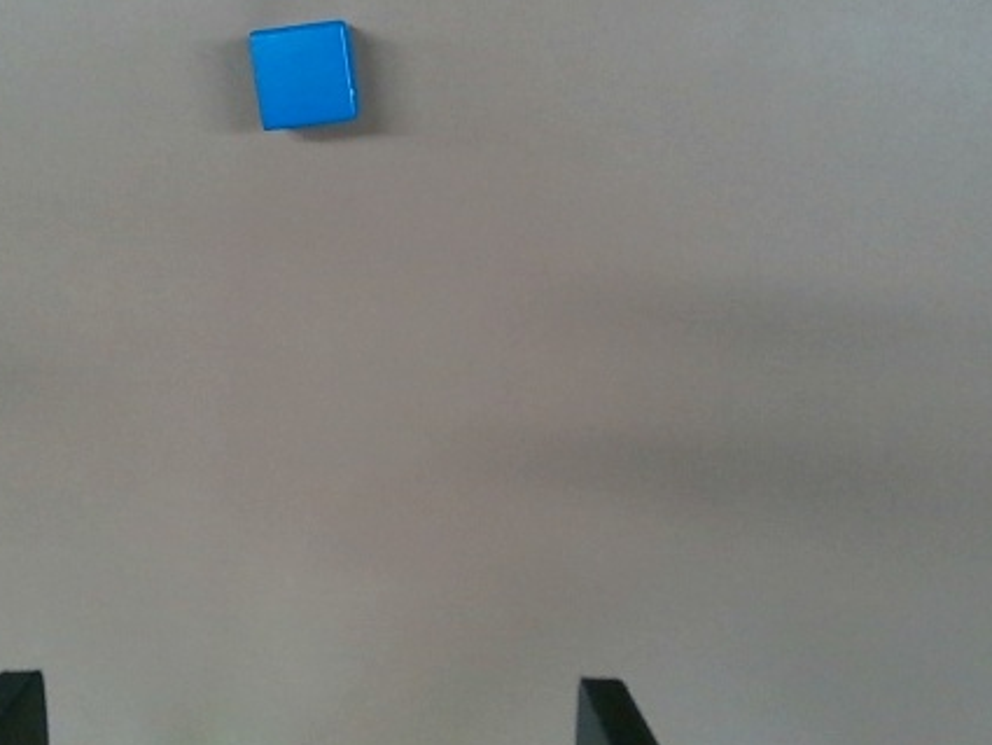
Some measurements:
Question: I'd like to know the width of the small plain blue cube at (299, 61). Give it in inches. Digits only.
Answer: 2.0

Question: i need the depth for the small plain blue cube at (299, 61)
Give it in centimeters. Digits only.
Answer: 46.0

